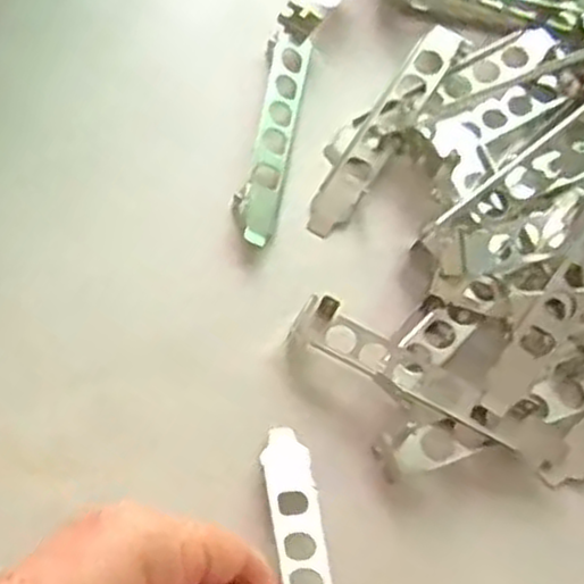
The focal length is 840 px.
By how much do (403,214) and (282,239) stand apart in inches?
2.24

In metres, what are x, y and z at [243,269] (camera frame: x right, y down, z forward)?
(-0.022, -0.009, 0.382)

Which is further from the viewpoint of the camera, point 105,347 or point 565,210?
point 565,210

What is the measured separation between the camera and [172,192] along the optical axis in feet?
1.295

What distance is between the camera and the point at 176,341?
1.185 ft

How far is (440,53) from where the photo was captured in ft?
1.426

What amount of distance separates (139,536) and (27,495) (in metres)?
0.086

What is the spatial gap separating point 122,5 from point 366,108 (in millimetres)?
138

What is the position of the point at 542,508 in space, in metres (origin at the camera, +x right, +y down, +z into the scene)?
(0.101, 0.089, 0.354)

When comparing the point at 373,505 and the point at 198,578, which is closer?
the point at 198,578

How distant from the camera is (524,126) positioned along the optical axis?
0.426m

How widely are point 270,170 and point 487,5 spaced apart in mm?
137

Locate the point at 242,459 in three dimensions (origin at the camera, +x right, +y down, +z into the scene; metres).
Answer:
(-0.020, 0.068, 0.338)

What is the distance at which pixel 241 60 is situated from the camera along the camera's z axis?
0.450 m

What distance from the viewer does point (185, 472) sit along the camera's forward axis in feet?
1.091

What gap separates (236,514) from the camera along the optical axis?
1.069 feet

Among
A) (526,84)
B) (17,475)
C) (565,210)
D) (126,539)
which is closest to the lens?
(126,539)

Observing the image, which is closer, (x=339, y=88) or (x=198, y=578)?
(x=198, y=578)

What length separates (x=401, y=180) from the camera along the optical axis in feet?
1.350

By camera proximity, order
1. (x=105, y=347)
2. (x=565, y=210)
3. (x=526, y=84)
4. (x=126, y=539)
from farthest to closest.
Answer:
(x=526, y=84)
(x=565, y=210)
(x=105, y=347)
(x=126, y=539)

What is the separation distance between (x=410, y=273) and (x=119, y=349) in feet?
0.438

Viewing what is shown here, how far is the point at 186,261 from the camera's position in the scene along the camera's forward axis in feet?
1.241

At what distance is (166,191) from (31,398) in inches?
4.60
